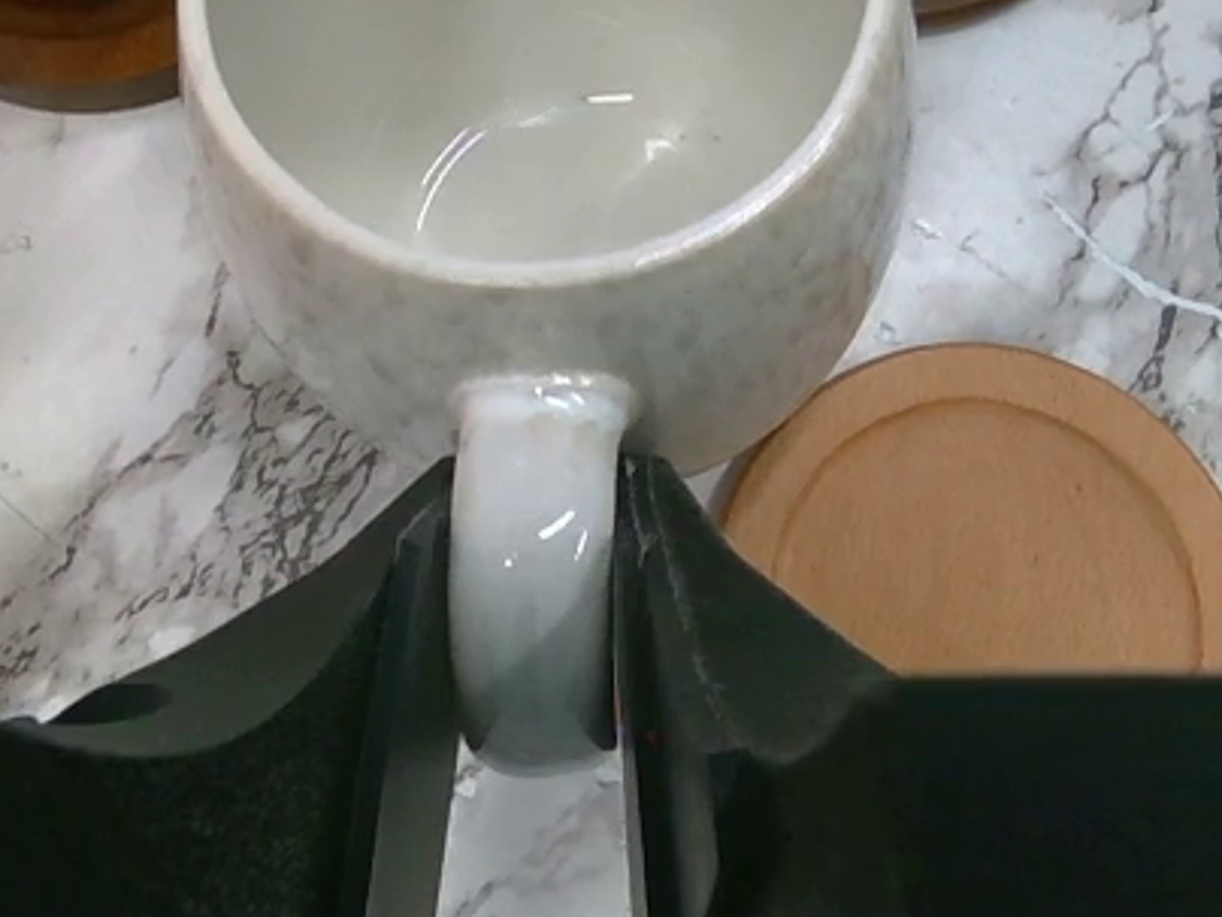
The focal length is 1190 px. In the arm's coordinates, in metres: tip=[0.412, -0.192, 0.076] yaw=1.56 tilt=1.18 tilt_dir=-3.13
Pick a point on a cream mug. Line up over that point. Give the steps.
Cream mug: at (545, 10)
Spot straight below the gripper: (543, 484)
Error right in the image ~ 0.000 m
Error up in the image ~ 0.069 m
Image right, in the arm's axes = (cos(yaw), sin(yaw)) = (cos(1.56), sin(1.56)) = (0.011, 1.000)
Image up, in the arm's axes = (-sin(yaw), cos(yaw)) = (-1.000, 0.011)
Move = error right * image right + error up * image up = 0.000 * (0.011, 1.000) + 0.069 * (-1.000, 0.011) = (-0.069, 0.001) m
New position = tip + move = (0.412, -0.192) + (-0.069, 0.001) = (0.343, -0.191) m
Length of the move = sqrt((-0.069)**2 + 0.001**2) = 0.069 m
Lined up to begin with (within 0.02 m)? 0.069 >= 0.02, so no
